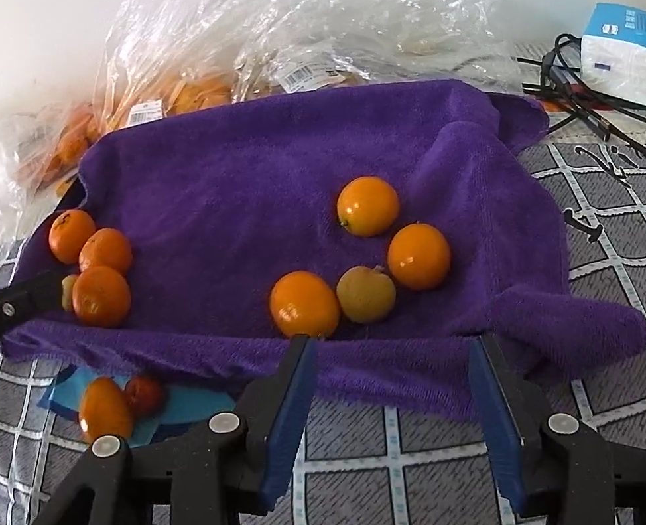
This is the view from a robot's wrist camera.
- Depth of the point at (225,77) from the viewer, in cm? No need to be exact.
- roughly 37 centimeters
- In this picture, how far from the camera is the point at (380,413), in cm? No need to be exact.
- roughly 17 centimeters
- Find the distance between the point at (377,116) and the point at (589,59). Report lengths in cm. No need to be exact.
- roughly 20 centimeters
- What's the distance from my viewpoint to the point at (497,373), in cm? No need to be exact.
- roughly 9 centimeters
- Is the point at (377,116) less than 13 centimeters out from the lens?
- nope
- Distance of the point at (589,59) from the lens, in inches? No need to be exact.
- roughly 10 inches
